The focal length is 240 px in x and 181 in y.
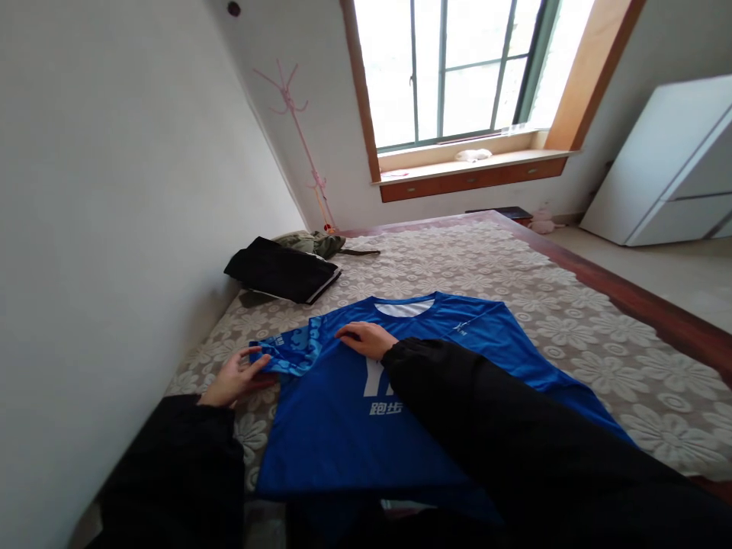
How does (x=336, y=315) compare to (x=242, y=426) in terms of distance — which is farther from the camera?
(x=336, y=315)

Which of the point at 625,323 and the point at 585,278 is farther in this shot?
the point at 585,278

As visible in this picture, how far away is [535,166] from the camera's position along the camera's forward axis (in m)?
1.959

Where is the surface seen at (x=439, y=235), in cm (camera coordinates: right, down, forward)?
(27.6, -19.4, 90.4)

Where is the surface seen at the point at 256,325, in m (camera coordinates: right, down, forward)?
(-0.286, 0.177, 0.613)

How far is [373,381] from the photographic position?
428mm

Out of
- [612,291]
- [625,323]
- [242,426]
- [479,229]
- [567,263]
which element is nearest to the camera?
[242,426]

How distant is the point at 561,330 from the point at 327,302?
20.49 inches

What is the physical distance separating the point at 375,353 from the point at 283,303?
14.22 inches

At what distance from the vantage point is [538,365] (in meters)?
0.411

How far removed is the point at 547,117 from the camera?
80.86 inches

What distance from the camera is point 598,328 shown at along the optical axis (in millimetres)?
474

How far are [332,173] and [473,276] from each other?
1.513 meters

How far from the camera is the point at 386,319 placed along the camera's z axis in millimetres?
557

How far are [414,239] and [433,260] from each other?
0.193 metres

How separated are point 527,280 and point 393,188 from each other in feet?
5.474

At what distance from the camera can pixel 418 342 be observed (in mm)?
427

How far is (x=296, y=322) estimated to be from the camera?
1.969ft

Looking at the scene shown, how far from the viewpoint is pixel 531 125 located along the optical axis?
2079mm

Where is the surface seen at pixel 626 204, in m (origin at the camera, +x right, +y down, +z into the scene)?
(1.882, -0.672, 1.773)

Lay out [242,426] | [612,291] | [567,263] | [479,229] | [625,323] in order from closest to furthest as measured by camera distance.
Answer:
[242,426]
[625,323]
[612,291]
[567,263]
[479,229]

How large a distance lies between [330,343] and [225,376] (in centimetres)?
20.3

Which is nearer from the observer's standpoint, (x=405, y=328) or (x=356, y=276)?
(x=405, y=328)
